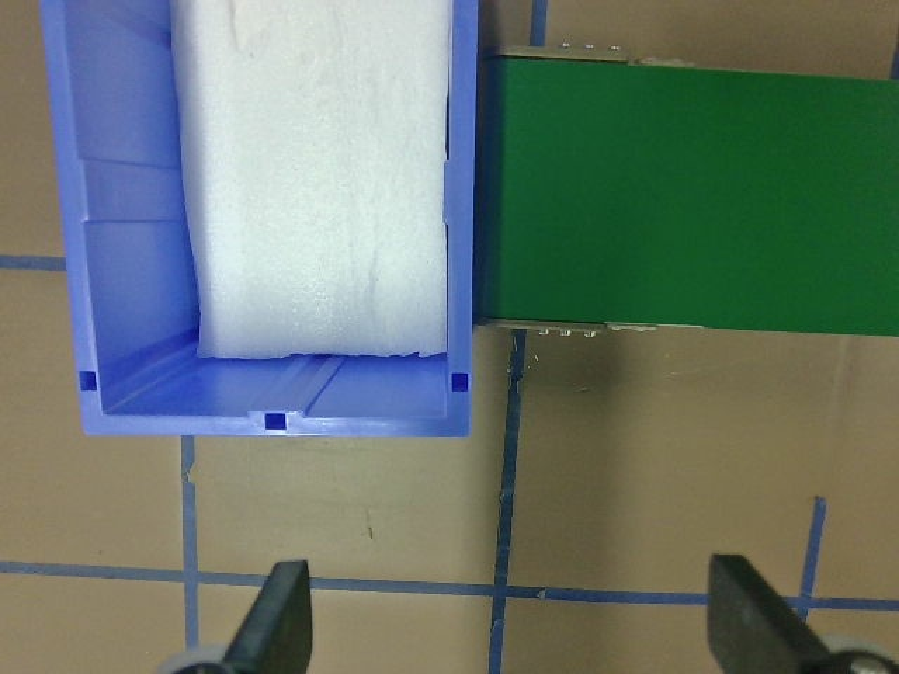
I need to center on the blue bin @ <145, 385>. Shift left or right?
left

